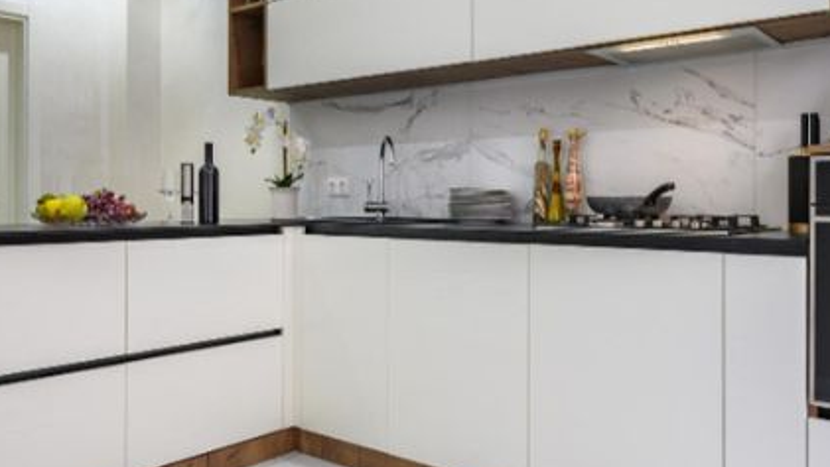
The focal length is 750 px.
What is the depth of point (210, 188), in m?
2.975
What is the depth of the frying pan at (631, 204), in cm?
255.3
